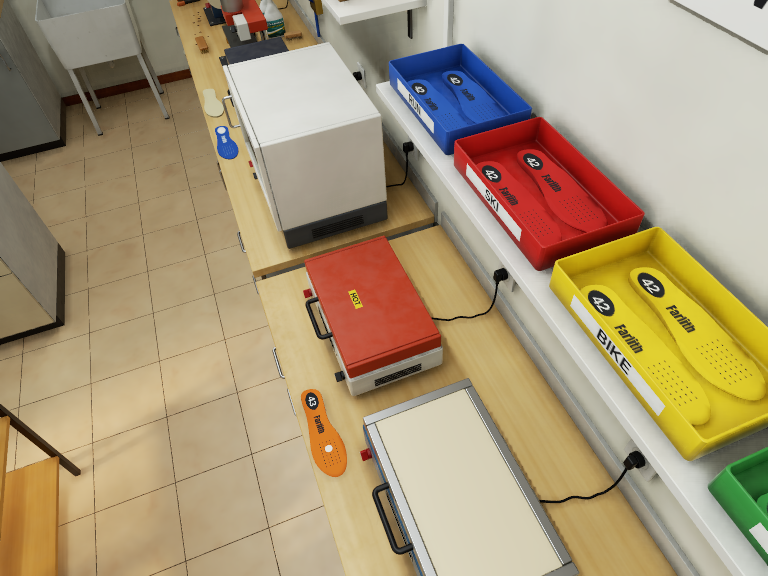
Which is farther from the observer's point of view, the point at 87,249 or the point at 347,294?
the point at 87,249

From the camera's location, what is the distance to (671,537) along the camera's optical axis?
119.7cm

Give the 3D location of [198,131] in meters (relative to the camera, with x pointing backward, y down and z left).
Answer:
(-4.074, -1.171, 1.388)

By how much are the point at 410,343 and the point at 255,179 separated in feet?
3.442

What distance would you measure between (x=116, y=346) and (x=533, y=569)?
95.33 inches

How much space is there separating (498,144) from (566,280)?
0.410 metres

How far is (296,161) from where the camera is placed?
166.8 centimetres

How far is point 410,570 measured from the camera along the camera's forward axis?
1.237 meters

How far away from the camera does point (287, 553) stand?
212.0cm

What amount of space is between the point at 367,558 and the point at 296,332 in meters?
0.692

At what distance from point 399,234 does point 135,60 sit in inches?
138.57

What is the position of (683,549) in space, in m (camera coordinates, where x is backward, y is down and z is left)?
(-1.176, 0.565, -0.647)

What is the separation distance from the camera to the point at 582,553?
124.1 centimetres

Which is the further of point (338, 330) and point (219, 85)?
point (219, 85)

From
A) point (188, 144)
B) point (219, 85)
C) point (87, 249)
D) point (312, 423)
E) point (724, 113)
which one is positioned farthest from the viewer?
point (188, 144)

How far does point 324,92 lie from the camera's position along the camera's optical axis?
5.791 feet

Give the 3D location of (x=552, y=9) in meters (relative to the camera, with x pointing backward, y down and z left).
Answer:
(-1.030, -0.527, -0.319)

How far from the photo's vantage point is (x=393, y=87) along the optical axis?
4.349ft

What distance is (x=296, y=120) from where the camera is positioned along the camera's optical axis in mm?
1667

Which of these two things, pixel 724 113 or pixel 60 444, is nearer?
pixel 724 113

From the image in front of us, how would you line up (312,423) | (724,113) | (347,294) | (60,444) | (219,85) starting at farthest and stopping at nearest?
(219,85) > (60,444) > (347,294) > (312,423) > (724,113)

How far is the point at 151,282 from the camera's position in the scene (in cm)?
309.7

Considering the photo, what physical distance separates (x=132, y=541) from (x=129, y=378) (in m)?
0.799
